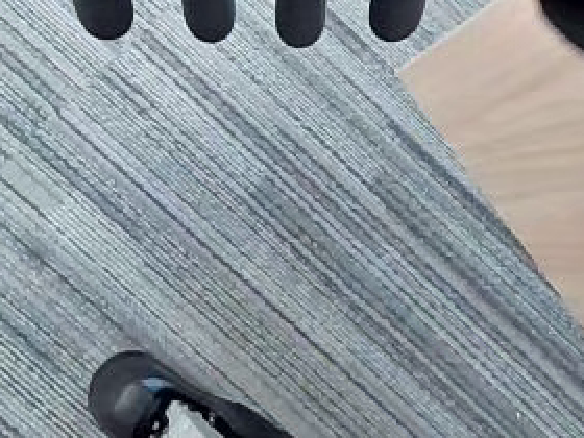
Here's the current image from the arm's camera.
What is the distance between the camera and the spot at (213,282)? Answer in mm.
504 millimeters
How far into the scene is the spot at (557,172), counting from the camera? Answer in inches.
16.8 inches
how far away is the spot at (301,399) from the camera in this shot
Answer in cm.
51.4 centimeters
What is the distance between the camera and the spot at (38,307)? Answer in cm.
47.0 centimeters
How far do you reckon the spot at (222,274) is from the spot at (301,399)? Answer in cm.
11.5 centimeters
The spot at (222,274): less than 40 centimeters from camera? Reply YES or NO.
NO
